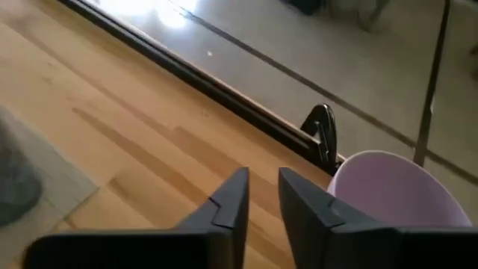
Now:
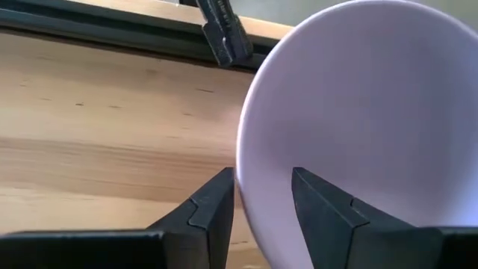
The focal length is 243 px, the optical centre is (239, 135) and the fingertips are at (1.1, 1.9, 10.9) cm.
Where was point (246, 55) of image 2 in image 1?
[335, 161]
